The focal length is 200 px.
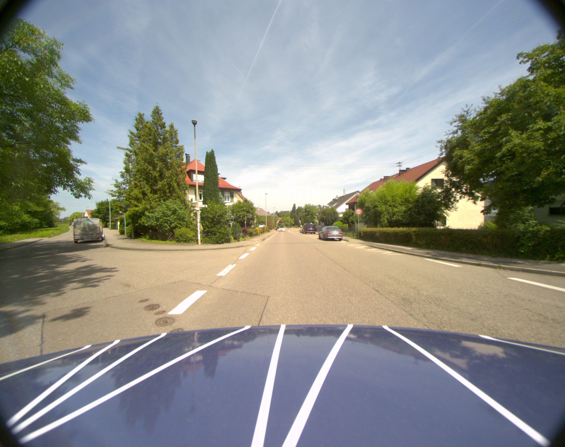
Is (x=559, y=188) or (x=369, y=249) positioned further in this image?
(x=369, y=249)

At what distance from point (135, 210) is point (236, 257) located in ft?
35.2

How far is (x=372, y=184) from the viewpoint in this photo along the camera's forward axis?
46525 mm

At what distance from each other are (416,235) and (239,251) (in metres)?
10.8

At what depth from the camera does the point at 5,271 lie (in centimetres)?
776

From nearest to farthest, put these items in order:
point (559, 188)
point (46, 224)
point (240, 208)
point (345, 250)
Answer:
point (559, 188)
point (345, 250)
point (240, 208)
point (46, 224)

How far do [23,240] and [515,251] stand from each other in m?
40.8

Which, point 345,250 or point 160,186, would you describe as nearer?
point 345,250

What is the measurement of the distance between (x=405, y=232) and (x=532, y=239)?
17.7 ft

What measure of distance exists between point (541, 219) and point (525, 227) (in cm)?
427

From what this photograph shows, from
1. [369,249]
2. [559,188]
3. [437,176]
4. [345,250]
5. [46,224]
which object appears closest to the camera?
[559,188]

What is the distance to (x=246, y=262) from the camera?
919 centimetres

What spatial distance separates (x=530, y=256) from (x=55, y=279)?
1654 centimetres

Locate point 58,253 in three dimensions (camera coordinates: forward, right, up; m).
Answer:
(12.02, -13.65, -1.67)

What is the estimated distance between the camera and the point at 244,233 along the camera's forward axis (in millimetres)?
19970

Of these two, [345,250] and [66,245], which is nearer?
[345,250]

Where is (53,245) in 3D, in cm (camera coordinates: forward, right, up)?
(1731, -2008, -172)

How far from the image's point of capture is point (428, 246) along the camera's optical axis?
431 inches

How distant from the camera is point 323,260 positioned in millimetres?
9064

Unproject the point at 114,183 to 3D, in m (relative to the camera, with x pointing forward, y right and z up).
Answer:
(16.71, -14.22, 3.53)

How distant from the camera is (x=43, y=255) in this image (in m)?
11.3

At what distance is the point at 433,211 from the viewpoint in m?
20.6

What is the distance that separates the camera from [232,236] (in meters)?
16.1
